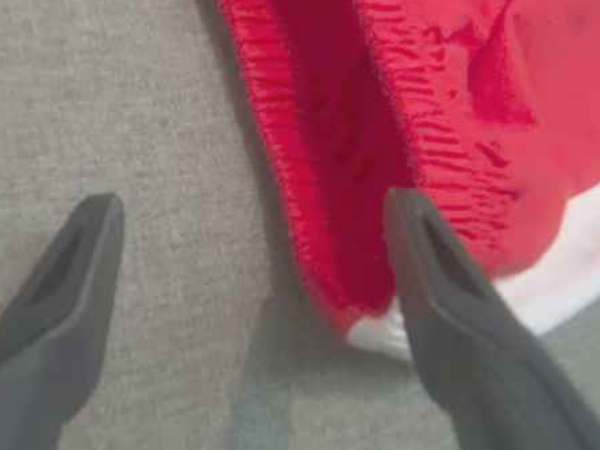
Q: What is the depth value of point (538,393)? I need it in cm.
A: I'd say 7.0 centimetres.
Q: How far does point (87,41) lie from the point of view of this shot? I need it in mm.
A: 119 millimetres.
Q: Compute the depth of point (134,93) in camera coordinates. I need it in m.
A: 0.122 metres.
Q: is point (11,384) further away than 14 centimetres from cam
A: no
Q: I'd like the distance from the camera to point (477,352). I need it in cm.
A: 7.6 centimetres, roughly.
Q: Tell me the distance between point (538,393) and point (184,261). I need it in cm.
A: ~6.8 centimetres
